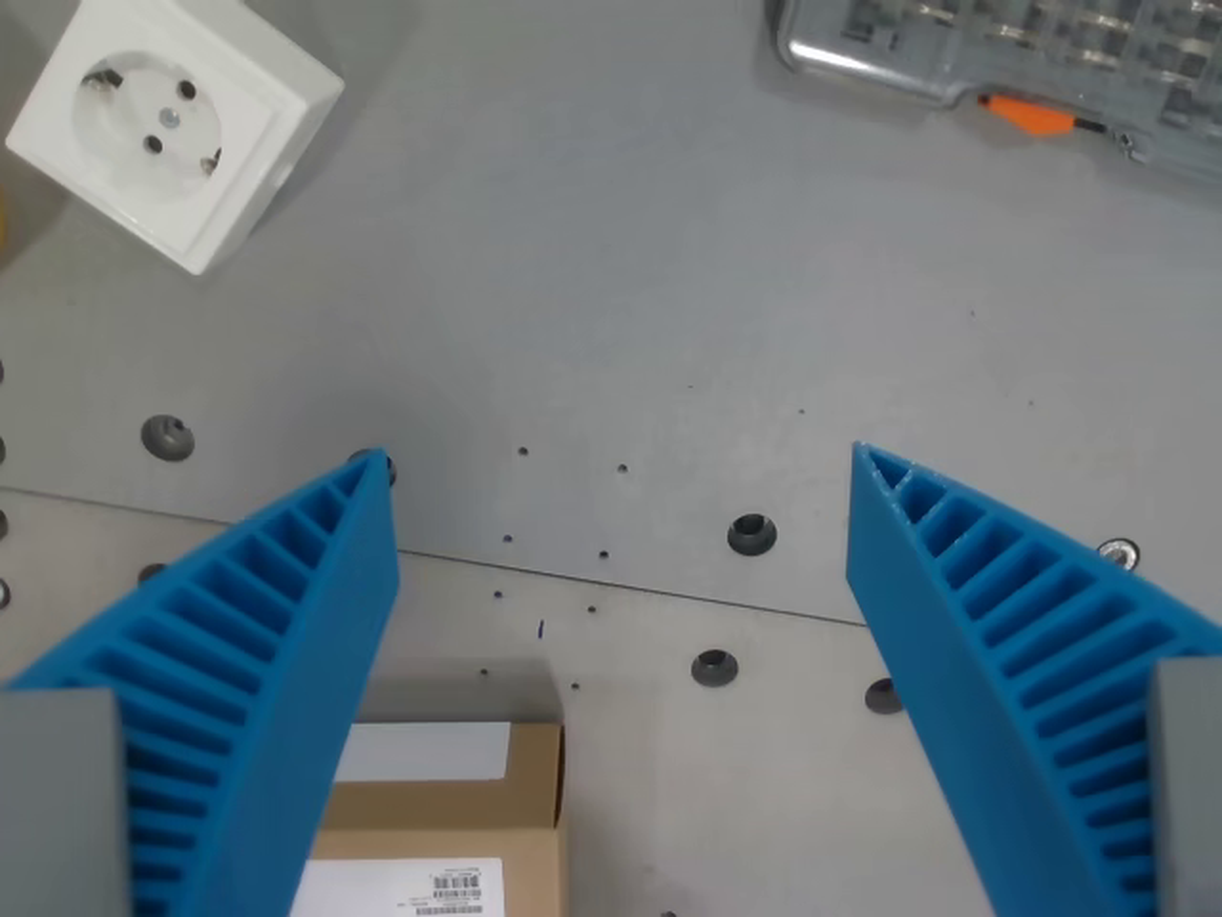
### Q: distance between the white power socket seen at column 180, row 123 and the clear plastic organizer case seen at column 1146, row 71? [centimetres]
27.8 cm.

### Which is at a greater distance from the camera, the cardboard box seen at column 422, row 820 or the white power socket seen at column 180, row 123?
The cardboard box.

